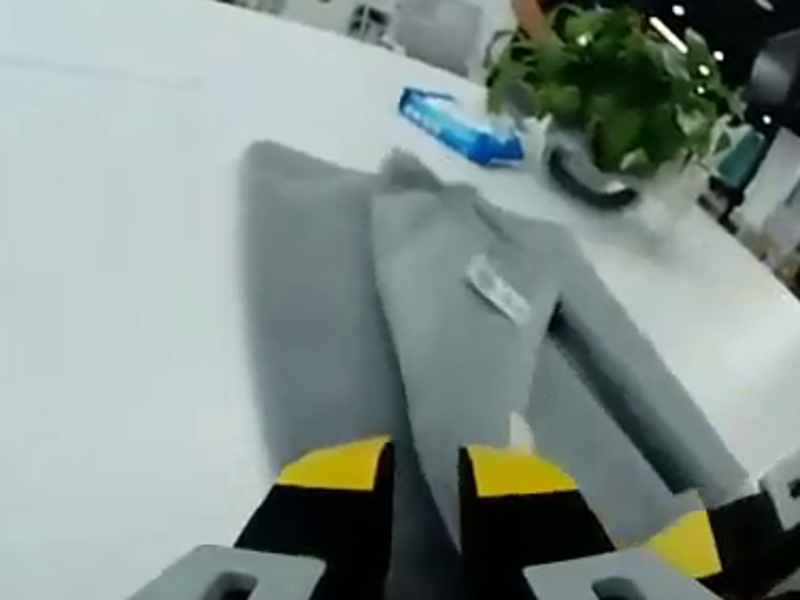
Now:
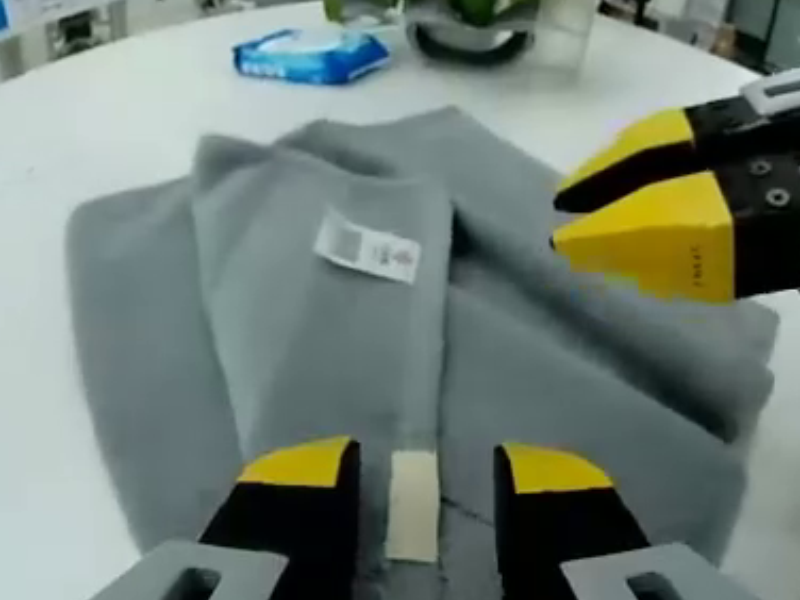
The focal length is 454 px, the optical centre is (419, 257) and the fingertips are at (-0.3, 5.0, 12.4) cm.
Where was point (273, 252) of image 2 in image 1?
[438, 262]
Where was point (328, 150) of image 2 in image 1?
[476, 212]
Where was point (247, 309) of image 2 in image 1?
[415, 291]
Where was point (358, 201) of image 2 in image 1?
[498, 256]
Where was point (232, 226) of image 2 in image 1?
[406, 227]
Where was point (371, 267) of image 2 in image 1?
[499, 303]
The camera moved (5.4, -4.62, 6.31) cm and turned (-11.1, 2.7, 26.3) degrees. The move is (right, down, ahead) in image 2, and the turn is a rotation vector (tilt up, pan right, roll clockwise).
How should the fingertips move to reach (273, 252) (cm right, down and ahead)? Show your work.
Same point in image 1: (438, 262)
Lens distortion: small
Corrected for the turn = (438, 262) rotated by (11.1, -2.7, -26.3) degrees = (398, 172)
Parallax in x = 398 − 273 = 125 px
Pixels from centre = 398 − 419 = -21 px
Depth = (focal length × move right − pixels from centre × move ahead) / parallax = (454 × 5.4 − (-21) × 6.31) / 125 = (2451.6 − (-132.51)) / 125 = 2584.11 / 125 = 20.7 cm
Right of the camera ≈ -6.9 cm
Down from the camera ≈ -0.2 cm
From the fingertips = (right, down, depth) − fingertips = (-6.9, -0.2, 20.7) − (-0.3, 5.0, 12.4) = (-6.6, -5.2, 8.3) cm
Between the fingers? no
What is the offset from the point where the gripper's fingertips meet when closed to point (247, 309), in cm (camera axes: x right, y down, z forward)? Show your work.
Same point in image 1: (415, 291)
Lens distortion: small
Corrected for the turn = (415, 291) rotated by (11.1, -2.7, -26.3) degrees = (390, 209)
Parallax in x = 390 − 247 = 143 px
Pixels from centre = 390 − 419 = -29 px
Depth = (focal length × move right − pixels from centre × move ahead) / parallax = (454 × 5.4 − (-29) × 6.31) / 143 = (2451.6 − (-182.99)) / 143 = 2634.59 / 143 = 18.4 cm
Right of the camera ≈ -7.4 cm
Down from the camera ≈ 2.3 cm
From the fingertips = (right, down, depth) − fingertips = (-7.4, 2.3, 18.4) − (-0.3, 5.0, 12.4) = (-7.1, -2.7, 6.0) cm
Between the fingers? no
